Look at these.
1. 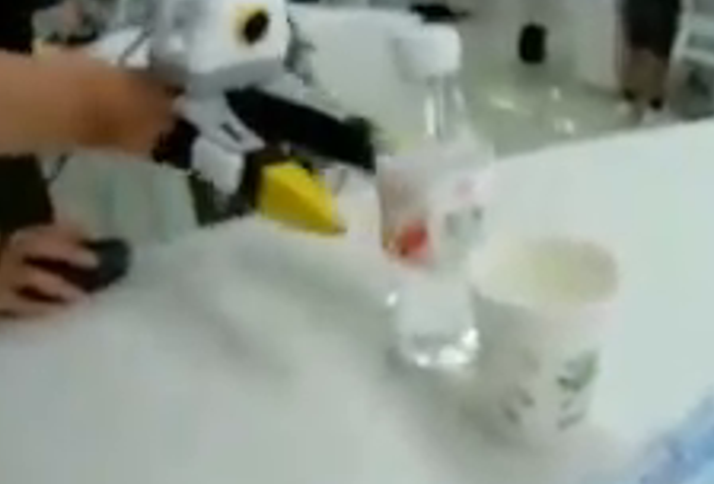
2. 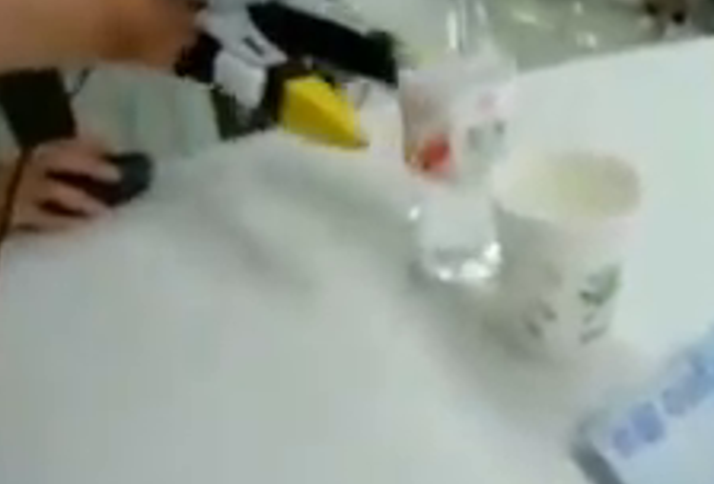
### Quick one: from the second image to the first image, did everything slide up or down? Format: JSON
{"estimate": "down"}

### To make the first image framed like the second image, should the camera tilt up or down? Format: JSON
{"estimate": "down"}

